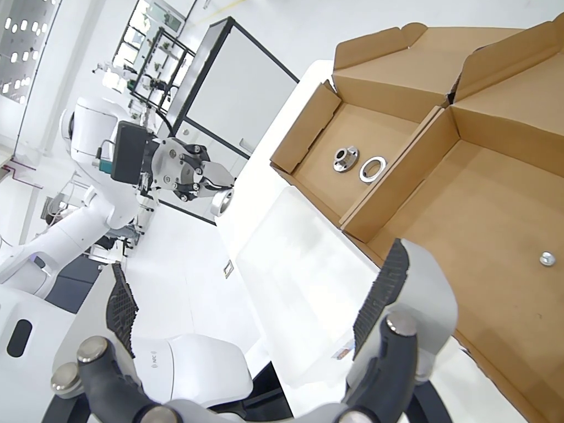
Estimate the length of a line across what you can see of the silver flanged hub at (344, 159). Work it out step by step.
Real span ≈ 5.2 cm
Edge pixels: (333, 162), (359, 156)
Span in the image = √((359 - 333)² + (162 - 156)²) = 27 px
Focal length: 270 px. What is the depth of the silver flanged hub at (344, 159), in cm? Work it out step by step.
Distance from the camera = focal length × real span / span in the image = 270 × 5.2 / 27 = 52.0 cm
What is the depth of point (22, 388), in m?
0.36
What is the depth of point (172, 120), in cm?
99.8
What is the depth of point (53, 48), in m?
4.42
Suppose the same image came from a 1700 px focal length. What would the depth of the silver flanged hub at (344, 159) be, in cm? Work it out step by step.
Distance from the camera = focal length × real span / span in the image = 1700 × 5.2 / 27 = 327.4 cm
